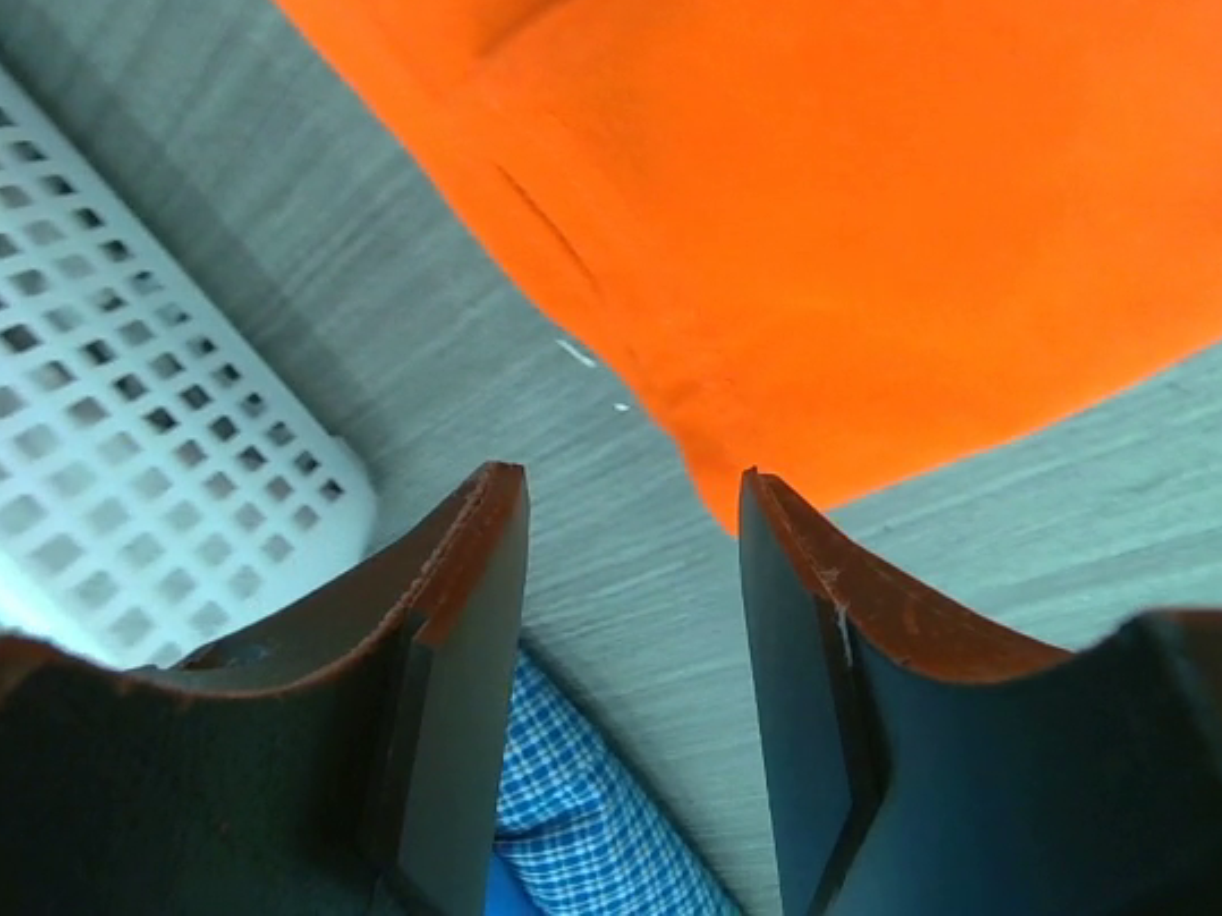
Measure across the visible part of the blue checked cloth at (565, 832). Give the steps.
Physical span ≈ 4.4 cm
Opposite edges: (515, 872), (631, 780)
Apparent span = √((631 - 515)² + (872 - 780)²) = 148 px
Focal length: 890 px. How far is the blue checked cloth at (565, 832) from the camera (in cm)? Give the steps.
Distance from the camera = focal length × physical span / apparent span = 890 × 4.4 / 148 = 26.5 cm
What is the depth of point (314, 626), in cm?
8.0
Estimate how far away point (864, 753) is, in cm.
6.5
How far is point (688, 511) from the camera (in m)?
0.24
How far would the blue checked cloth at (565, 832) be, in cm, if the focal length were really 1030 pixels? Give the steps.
Distance from the camera = focal length × physical span / apparent span = 1030 × 4.4 / 148 = 30.6 cm
